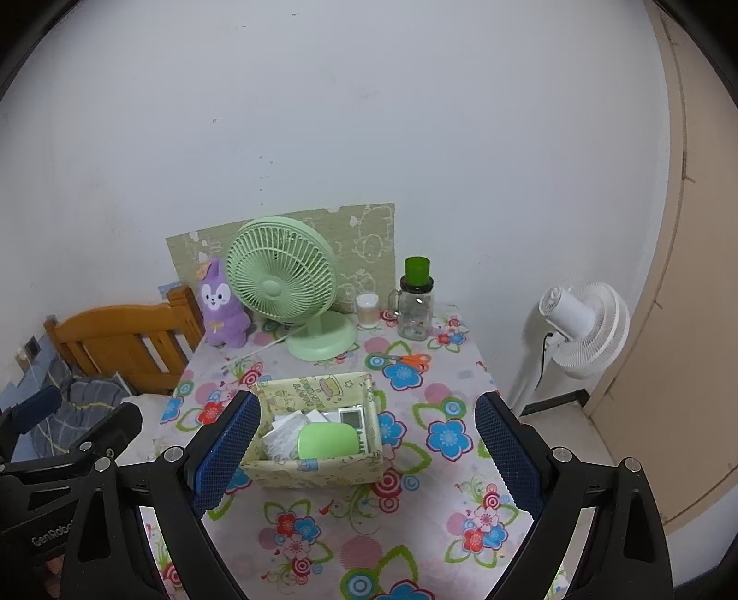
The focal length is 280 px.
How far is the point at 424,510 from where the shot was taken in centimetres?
33.3

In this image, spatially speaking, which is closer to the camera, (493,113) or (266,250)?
(266,250)

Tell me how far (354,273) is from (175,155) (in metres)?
0.55

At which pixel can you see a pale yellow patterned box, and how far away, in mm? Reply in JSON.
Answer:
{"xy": [318, 478], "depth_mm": 343}

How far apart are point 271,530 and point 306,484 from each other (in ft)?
0.31

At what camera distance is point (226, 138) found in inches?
19.00

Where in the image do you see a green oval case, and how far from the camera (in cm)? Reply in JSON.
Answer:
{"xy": [326, 441], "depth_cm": 38.0}

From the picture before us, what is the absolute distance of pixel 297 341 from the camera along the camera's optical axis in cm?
64.6

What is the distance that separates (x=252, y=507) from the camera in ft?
1.12

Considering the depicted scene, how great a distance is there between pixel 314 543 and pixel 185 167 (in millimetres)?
783

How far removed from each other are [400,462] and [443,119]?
67.9 cm

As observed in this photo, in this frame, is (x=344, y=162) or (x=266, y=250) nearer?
(x=266, y=250)

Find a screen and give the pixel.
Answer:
(352, 418)

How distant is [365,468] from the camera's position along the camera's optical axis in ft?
1.11

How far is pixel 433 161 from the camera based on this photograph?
557 mm

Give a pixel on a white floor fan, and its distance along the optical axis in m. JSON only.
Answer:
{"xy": [584, 323], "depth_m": 0.599}

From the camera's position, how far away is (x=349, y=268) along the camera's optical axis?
696 mm

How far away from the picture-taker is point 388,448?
0.43m

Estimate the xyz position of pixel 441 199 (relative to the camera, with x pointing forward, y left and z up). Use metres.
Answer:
(0.608, -0.173, 0.272)

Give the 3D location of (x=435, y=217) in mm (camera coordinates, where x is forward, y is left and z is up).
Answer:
(634, -162, 235)

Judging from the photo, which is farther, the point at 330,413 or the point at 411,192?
the point at 411,192
